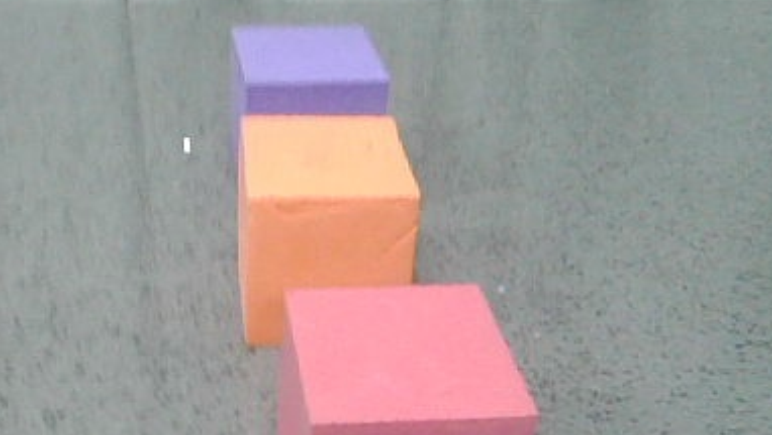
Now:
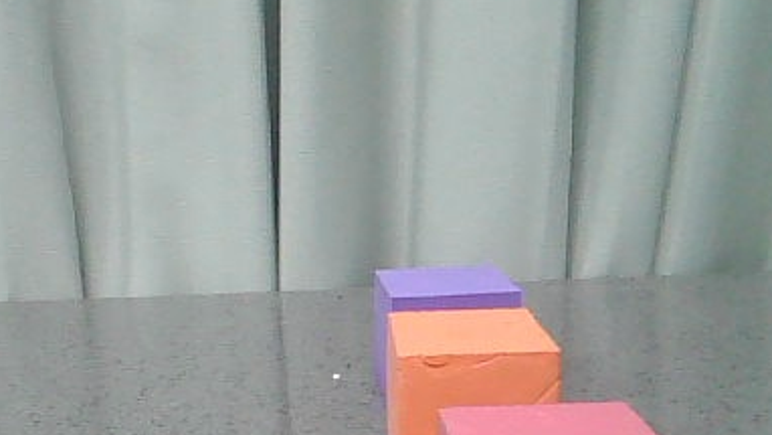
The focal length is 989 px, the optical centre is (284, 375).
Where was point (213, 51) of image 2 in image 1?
out of view
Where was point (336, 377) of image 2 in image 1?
[187, 145]
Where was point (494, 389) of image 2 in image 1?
[349, 235]
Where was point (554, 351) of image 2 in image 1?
[414, 188]
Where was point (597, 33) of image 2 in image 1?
out of view
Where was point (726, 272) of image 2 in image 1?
out of view
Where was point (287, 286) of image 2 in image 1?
out of view
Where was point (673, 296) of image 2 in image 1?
[553, 34]
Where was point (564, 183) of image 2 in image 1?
out of view
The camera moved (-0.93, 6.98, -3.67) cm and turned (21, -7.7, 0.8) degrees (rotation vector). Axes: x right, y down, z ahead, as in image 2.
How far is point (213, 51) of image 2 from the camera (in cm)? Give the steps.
Same point in image 1: out of view, so can't triangulate
Estimated depth ≈ 68.0 cm
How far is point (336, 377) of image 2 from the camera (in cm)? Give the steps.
Same point in image 1: (187, 145)
Lens distortion: small
Without the rotation = (187, 145) rotated by (-21, 7.7, -0.8) degrees = (322, 514)
Disparity in y = 514 - 377 = 137 px
Pixels from centre = 514 - 375 = 139 px
Depth = (focal length * move down - pixels from centre * move ahead) / disparity = (989 * 6.98 - 139 * (-3.67)) / 137 = (6903.22 - (-510.13)) / 137 = 7413.35 / 137 = 54.1 cm
